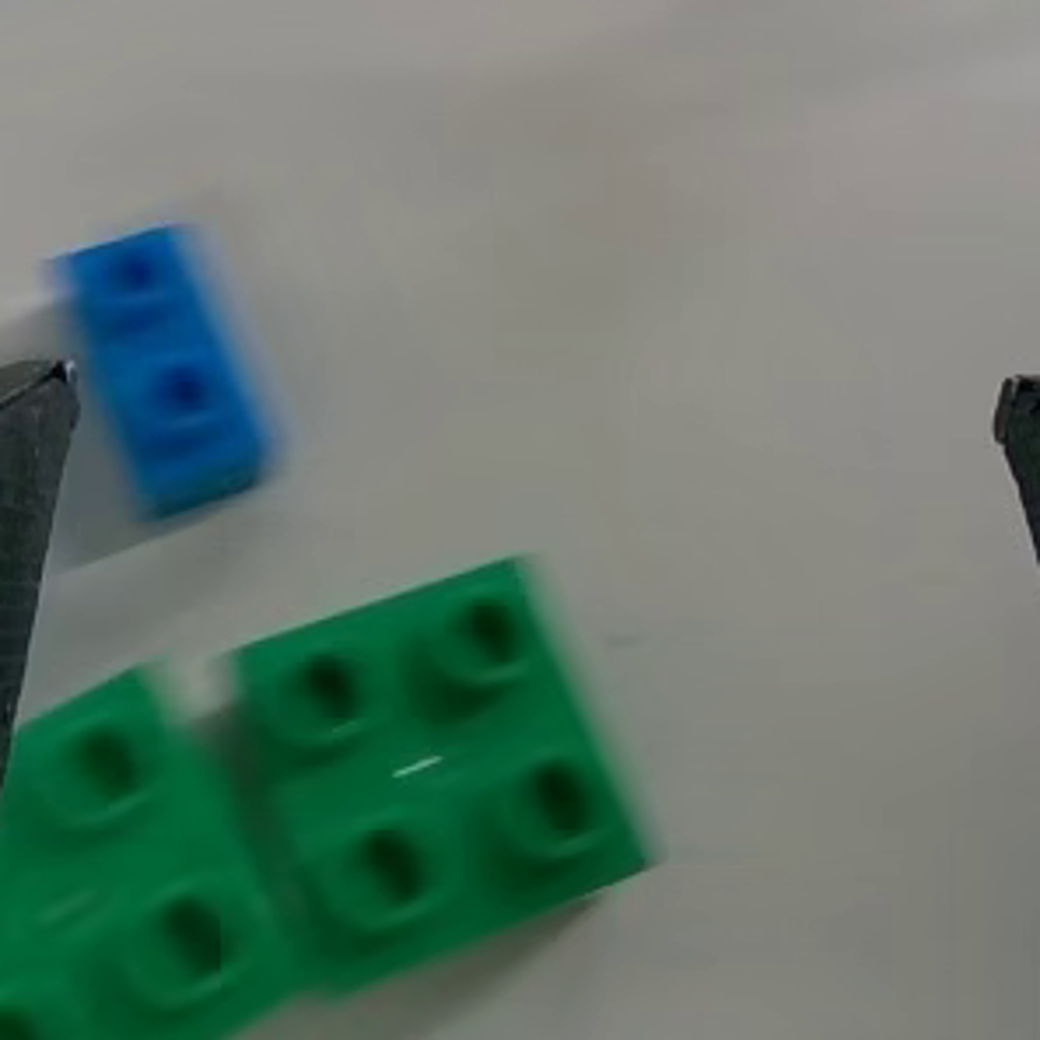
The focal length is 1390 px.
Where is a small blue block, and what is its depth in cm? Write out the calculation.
Pixel: (169, 379)
Opposite edges: (99, 394), (230, 343)
Span in pixels = √((230 − 99)² + (394 − 343)²) = 141 px
Actual span ≈ 1.5 cm
Distance = focal length × actual span ÷ span in pixels = 1390 × 1.5 ÷ 141 = 14.8 cm
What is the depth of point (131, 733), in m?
0.130
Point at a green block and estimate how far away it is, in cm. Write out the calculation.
Pixel: (439, 800)
Opposite edges: (357, 610), (486, 931)
Span in pixels = √((486 − 357)² + (931 − 610)²) = 346 px
Actual span ≈ 3.2 cm
Distance = focal length × actual span ÷ span in pixels = 1390 × 3.2 ÷ 346 = 12.9 cm
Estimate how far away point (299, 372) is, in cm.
15.6
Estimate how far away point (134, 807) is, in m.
0.127
